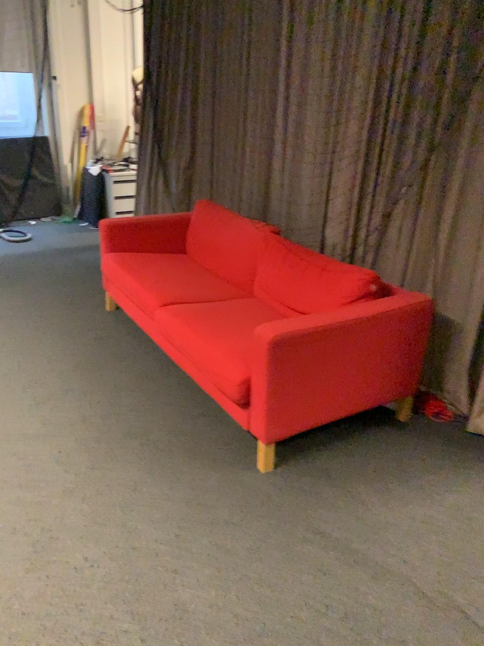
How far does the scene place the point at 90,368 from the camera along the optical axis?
9.82 feet

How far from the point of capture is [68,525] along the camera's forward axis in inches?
75.9

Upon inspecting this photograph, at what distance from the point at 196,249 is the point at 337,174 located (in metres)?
1.11

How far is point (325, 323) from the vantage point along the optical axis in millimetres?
2076

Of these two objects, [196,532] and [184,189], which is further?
[184,189]

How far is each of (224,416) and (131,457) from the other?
53 cm

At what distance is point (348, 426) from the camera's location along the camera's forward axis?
256 centimetres

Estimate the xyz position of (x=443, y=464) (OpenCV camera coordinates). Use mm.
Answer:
(880, 644, 2330)

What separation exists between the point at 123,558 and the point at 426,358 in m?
1.66

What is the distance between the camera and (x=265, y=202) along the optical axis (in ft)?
12.6

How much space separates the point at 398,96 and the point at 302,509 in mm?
1942

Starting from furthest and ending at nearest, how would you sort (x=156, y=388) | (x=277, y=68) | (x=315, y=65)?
1. (x=277, y=68)
2. (x=315, y=65)
3. (x=156, y=388)

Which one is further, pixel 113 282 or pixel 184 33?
pixel 184 33

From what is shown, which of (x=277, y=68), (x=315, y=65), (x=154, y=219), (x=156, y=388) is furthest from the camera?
(x=154, y=219)

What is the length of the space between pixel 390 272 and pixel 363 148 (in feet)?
2.17

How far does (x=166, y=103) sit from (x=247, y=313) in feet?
8.63

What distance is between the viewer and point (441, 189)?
97.0 inches

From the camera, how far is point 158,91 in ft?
15.1

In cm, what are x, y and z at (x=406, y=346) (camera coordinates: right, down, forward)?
(73, 13, 238)

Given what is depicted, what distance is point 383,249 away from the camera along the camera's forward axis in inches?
110

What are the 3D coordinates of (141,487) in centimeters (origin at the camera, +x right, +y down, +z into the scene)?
(-39, 68, 212)

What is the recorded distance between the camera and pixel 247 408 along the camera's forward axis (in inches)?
87.0

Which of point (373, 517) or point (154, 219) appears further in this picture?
point (154, 219)
